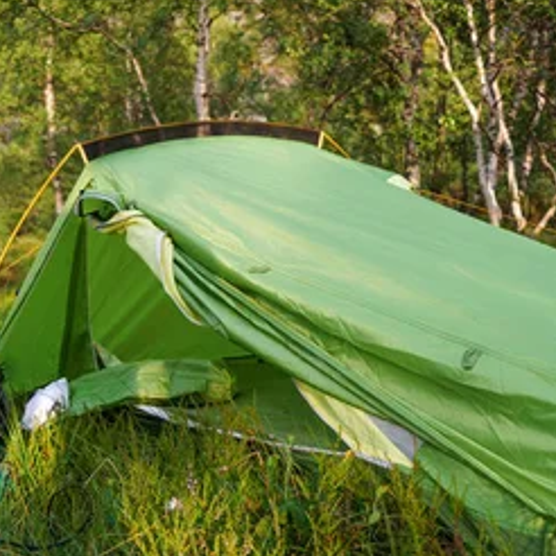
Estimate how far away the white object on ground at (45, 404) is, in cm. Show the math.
Edges: (20, 422), (69, 387)
Actual size ≈ 25.9 cm
Size in pixels = √((69 − 20)² + (422 − 387)²) = 60 px
Focal length ≈ 800 px
Depth = focal length × actual size / size in pixels = 800 × 25.9 / 60 = 345.3 cm
